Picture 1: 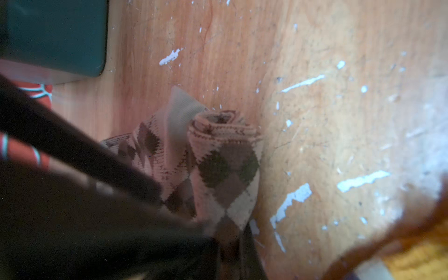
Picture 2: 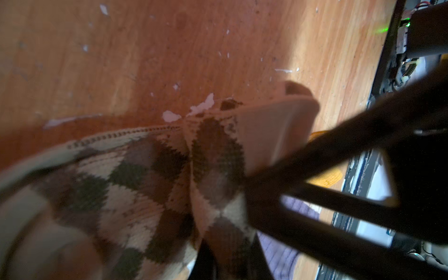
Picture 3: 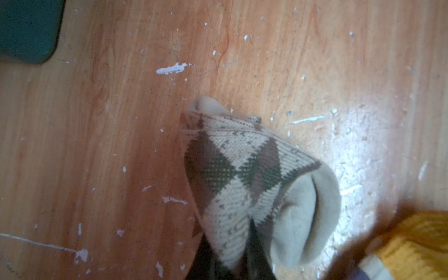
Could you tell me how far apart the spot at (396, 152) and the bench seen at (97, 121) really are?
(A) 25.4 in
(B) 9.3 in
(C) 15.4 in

B

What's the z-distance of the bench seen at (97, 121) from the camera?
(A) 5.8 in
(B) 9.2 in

A

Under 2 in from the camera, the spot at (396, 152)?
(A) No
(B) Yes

A

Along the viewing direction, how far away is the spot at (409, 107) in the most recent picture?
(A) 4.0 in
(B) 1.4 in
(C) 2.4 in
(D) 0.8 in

A

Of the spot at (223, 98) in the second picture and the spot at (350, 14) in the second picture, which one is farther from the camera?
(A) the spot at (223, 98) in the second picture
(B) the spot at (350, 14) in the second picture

B

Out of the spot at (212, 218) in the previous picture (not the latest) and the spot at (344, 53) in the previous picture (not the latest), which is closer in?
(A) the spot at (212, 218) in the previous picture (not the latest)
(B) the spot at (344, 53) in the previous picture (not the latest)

A

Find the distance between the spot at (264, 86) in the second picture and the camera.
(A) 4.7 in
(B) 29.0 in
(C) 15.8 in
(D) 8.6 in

A

